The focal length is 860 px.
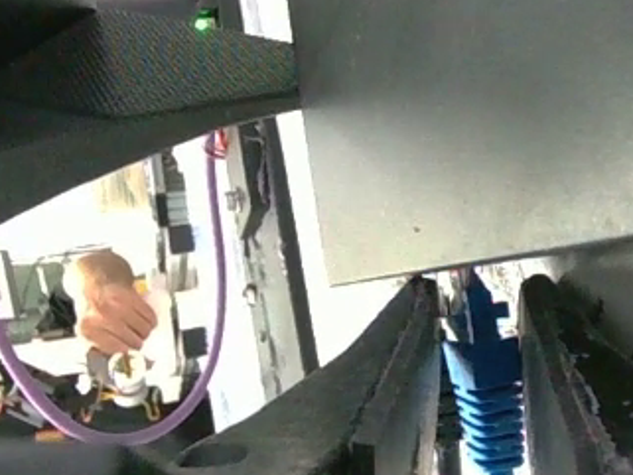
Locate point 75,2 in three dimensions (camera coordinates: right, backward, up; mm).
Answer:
(-59, -226, 59)

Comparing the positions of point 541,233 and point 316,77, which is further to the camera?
point 316,77

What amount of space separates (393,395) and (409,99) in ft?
0.180

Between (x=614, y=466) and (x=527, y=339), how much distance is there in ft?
0.205

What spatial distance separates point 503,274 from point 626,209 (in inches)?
3.43

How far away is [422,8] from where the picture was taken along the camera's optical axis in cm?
12.0

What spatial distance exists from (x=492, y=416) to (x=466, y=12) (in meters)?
0.072

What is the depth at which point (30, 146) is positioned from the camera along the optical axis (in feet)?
0.597

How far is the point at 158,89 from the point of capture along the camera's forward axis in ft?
0.655

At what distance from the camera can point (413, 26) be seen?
0.125 metres

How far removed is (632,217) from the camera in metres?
0.077

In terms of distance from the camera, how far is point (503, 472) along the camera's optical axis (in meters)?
0.146

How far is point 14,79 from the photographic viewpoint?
0.667 feet

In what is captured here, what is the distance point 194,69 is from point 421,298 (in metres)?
0.104

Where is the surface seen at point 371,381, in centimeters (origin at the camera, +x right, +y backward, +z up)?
(0.6, -9.5, -1.6)

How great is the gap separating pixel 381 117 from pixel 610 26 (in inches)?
2.88

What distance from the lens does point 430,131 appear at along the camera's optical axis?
0.124 metres

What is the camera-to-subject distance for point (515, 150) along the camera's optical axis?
0.098m

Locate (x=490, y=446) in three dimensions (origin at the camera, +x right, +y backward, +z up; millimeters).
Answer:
(30, -145, -36)
